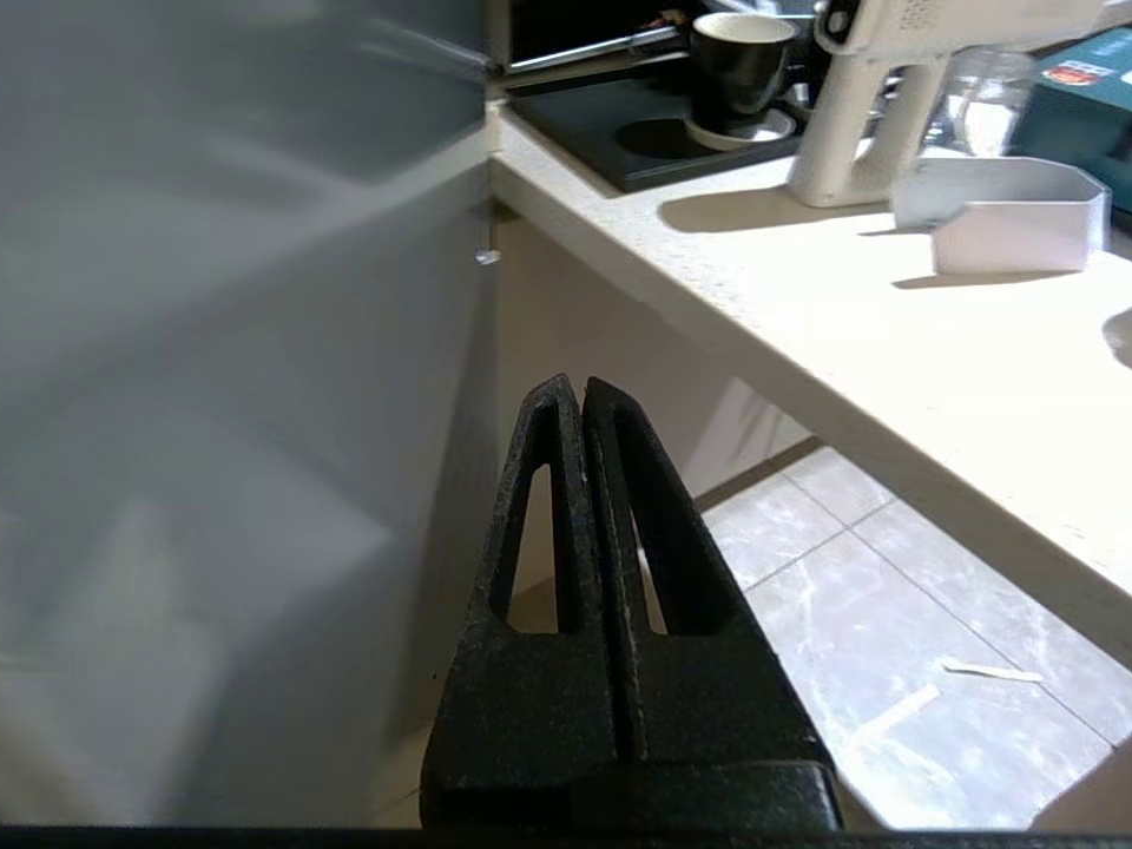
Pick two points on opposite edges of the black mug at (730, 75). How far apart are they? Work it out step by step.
True span ~ 8.0 cm
Edge pixels: (697, 75), (785, 75)
Span in the image = 785 - 697 = 88 px
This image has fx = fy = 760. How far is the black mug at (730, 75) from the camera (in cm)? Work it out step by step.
Distance from the camera = focal length * true span / span in the image = 760 * 8.0 / 88 = 69.1 cm
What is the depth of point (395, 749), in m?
1.19
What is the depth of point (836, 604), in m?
1.39
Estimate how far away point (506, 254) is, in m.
0.82
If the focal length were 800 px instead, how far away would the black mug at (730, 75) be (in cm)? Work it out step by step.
Distance from the camera = focal length * true span / span in the image = 800 * 8.0 / 88 = 72.7 cm
